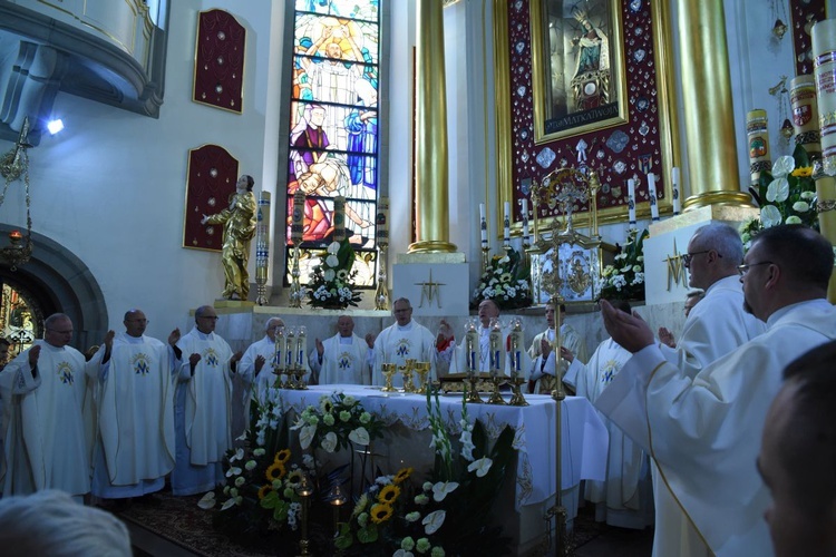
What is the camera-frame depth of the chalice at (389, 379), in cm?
497.7
